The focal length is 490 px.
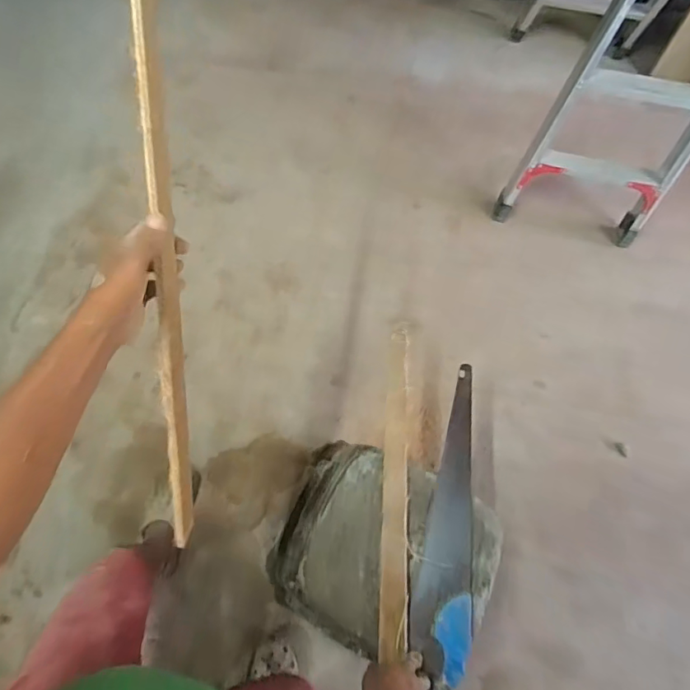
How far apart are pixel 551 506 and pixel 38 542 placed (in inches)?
54.42

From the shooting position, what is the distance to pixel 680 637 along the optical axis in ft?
4.16

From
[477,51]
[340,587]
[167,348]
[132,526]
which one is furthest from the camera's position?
[477,51]

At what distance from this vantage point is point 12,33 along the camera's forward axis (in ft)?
5.47

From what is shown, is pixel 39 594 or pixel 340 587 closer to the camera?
pixel 340 587

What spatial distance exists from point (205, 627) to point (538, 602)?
2.766 feet

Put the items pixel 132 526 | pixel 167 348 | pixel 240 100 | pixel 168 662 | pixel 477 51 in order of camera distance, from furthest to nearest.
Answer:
1. pixel 477 51
2. pixel 240 100
3. pixel 132 526
4. pixel 168 662
5. pixel 167 348

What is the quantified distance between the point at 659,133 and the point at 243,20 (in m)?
1.87

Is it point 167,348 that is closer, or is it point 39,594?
point 167,348

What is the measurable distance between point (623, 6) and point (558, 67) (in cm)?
96.1

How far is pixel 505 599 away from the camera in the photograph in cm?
135.5

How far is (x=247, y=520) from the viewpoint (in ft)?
4.48

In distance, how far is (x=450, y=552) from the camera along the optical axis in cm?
89.8

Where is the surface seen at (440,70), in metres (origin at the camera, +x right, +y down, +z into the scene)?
(0.419, -1.248, 2.176)

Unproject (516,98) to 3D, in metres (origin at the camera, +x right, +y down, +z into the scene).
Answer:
(0.725, -1.071, 2.124)

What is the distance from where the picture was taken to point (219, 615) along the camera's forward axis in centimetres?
126.2

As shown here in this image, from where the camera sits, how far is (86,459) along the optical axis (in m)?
1.33

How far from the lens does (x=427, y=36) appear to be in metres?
2.27

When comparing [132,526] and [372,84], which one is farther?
[372,84]

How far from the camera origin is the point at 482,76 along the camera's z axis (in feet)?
7.16

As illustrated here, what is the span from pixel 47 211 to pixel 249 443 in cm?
103.9

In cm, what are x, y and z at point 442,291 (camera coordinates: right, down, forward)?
(33.6, -20.2, 178.6)

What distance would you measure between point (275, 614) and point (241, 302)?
0.86m
